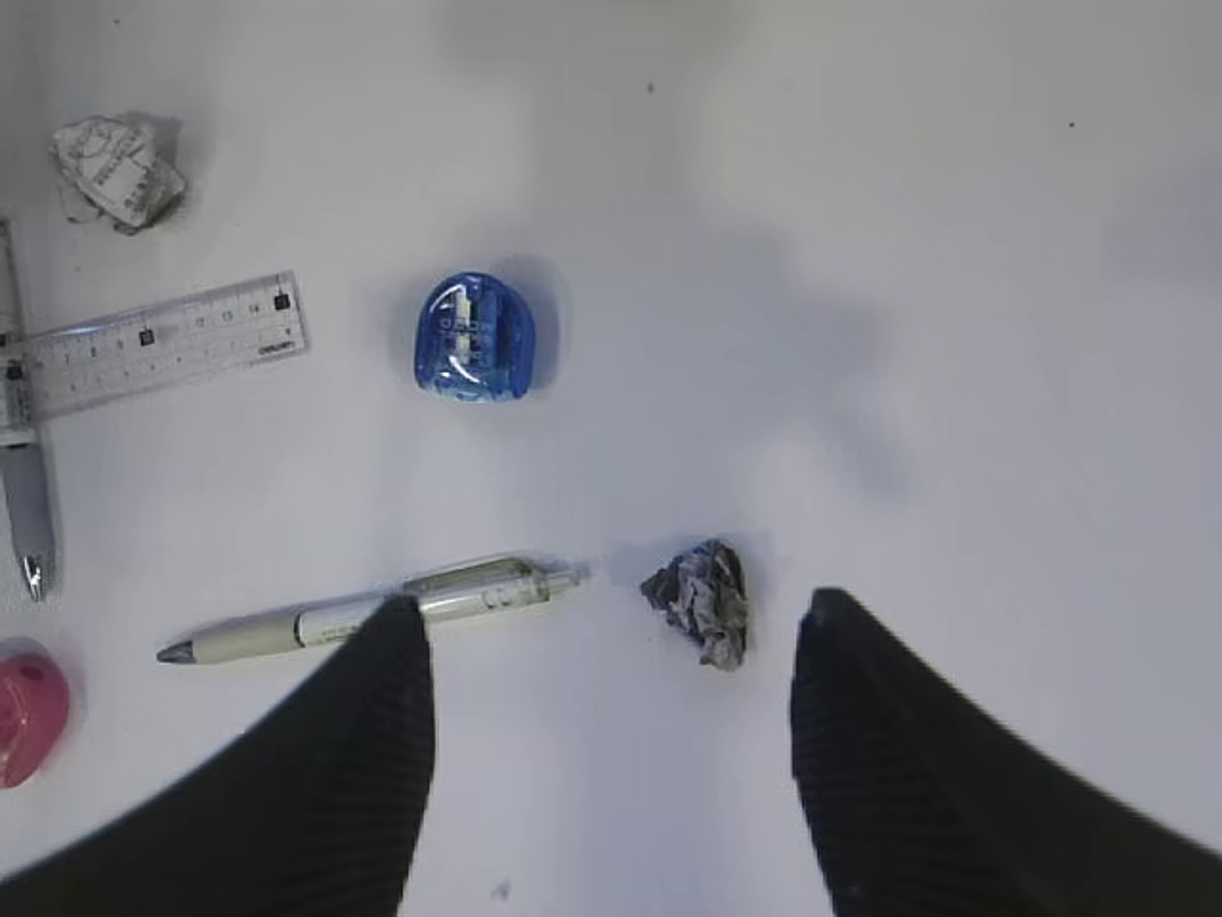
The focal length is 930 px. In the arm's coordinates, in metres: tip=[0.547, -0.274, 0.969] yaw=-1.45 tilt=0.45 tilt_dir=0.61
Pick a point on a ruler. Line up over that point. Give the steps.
Ruler: at (153, 341)
Going straight down, the gripper lands at: (718, 482)
Error right in the picture ≈ -0.199 m
Error up in the picture ≈ 0.048 m
Picture right, in the arm's axes = (cos(yaw), sin(yaw)) = (cos(-1.45), sin(-1.45)) = (0.121, -0.993)
Picture up, in the arm's axes = (-sin(yaw), cos(yaw)) = (0.993, 0.121)
Move = error right × picture right + error up × picture up = -0.199 × (0.121, -0.993) + 0.048 × (0.993, 0.121) = (0.024, 0.203) m
Target = tip + move = (0.547, -0.274) + (0.024, 0.203) = (0.571, -0.071) m
Length of the move = √(0.024² + 0.203²) = 0.204 m
Already lined up (within 0.02 m)? 0.204 ≥ 0.02, so no
